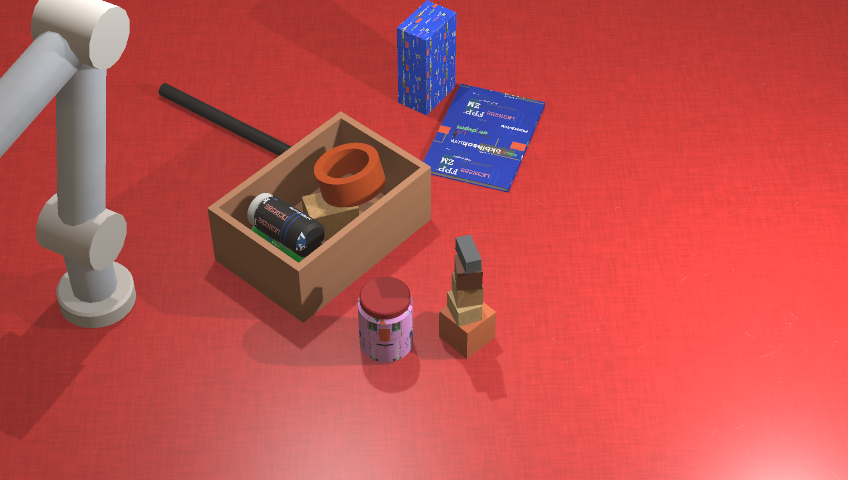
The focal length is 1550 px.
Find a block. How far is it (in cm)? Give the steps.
Location: (467, 333)
Endpoints: (439, 330), (494, 330)
Apparent size = 494 - 439 = 55 px
Actual size ≈ 8.4 cm
Depth = focal length * actual size / apparent size = 1550 * 8.4 / 55 = 236.7 cm
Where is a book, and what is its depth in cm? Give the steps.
Location: (484, 137)
Endpoints: (444, 119), (524, 153)
Apparent size = sqrt((524 - 444)^2 + (153 - 119)^2) = 87 px
Actual size ≈ 15.9 cm
Depth = focal length * actual size / apparent size = 1550 * 15.9 / 87 = 283.3 cm
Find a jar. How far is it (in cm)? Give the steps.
Location: (385, 319)
Endpoints: (385, 276), (385, 361)
Apparent size = 361 - 276 = 85 px
Actual size ≈ 13.1 cm
Depth = focal length * actual size / apparent size = 1550 * 13.1 / 85 = 238.9 cm
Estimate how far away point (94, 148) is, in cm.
221.5
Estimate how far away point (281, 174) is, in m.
2.502
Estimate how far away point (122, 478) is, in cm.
221.0
